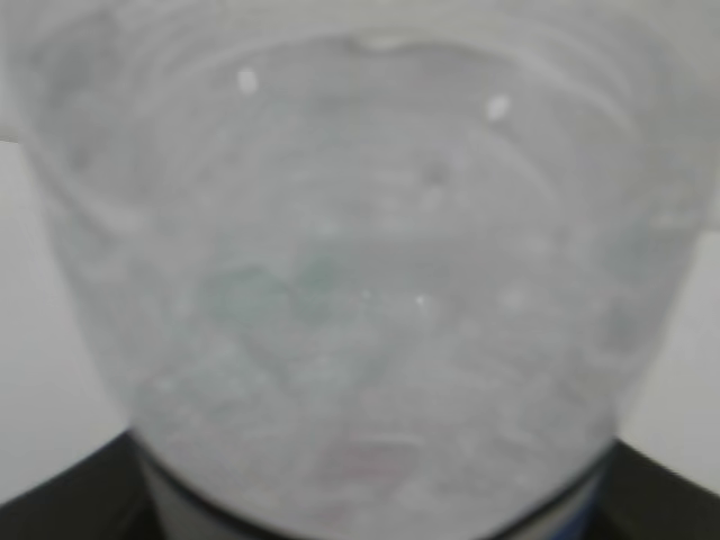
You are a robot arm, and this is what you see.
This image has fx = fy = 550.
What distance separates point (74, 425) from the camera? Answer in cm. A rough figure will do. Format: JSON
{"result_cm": 26}
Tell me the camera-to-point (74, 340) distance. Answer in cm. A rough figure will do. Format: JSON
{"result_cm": 31}
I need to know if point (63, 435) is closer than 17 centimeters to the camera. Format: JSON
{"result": false}
